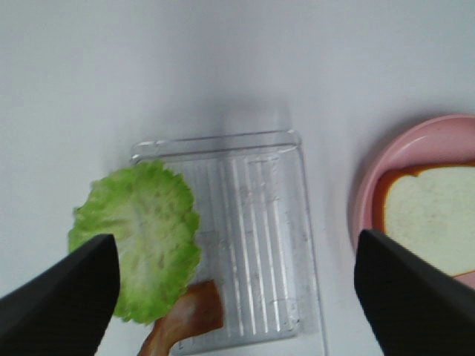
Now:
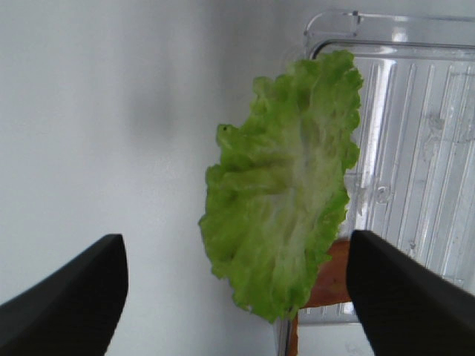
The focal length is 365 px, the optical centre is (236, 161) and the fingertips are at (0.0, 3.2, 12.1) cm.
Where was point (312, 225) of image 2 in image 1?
[160, 264]
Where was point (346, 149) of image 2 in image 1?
[182, 215]
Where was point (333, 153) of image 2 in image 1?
[166, 217]
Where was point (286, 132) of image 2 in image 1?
[122, 207]
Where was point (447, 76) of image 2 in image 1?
[245, 165]
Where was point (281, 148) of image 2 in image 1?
[119, 216]
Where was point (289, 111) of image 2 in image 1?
[120, 195]
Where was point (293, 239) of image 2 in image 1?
[140, 271]
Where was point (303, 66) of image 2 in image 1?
[124, 170]
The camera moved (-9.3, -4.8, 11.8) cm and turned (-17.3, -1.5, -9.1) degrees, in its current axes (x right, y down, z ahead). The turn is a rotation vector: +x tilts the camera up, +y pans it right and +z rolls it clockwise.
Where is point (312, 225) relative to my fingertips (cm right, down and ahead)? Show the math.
Same point in image 1: (160, 264)
Lens distortion: small
Corrected for the turn = (160, 264) rotated by (17.3, 1.5, 9.1) degrees = (166, 139)
Parallax in x = 166 - 312 = -146 px
Pixels from centre = 166 - 236 = -70 px
Depth = (focal length * move right - pixels from centre * move ahead) / parallax = (365 * (-9.3) - (-70) * 11.8) / (-146) = (-3394.5 - (-826)) / (-146) = -2568.5 / (-146) = 17.6 cm
Right of the camera = (x - centre x) * depth / focal length = (312 - 236) * 17.6 / 365 = 3.7 cm
Down from the camera = (y - centre y) * depth / focal length = (225 - 161) * 17.6 / 365 = 3.1 cm
Offset = (right, down, depth) - fingertips = (3.7, 3.1, 17.6) - (0.0, 3.2, 12.1) = (3.7, -0.1, 5.5) cm
Between the fingers? no
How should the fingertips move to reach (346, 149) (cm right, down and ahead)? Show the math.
Same point in image 1: (182, 215)
Lens distortion: small
Corrected for the turn = (182, 215) rotated by (17.3, 1.5, 9.1) degrees = (192, 96)
Parallax in x = 192 - 346 = -154 px
Pixels from centre = 192 - 236 = -44 px
Depth = (focal length * move right - pixels from centre * move ahead) / parallax = (365 * (-9.3) - (-44) * 11.8) / (-154) = (-3394.5 - (-519.2)) / (-154) = -2875.3 / (-154) = 18.7 cm
Right of the camera = (x - centre x) * depth / focal length = (346 - 236) * 18.7 / 365 = 5.6 cm
Down from the camera = (y - centre y) * depth / focal length = (149 - 161) * 18.7 / 365 = -0.6 cm
Offset = (right, down, depth) - fingertips = (5.6, -0.6, 18.7) - (0.0, 3.2, 12.1) = (5.6, -3.8, 6.6) cm
Between the fingers? no
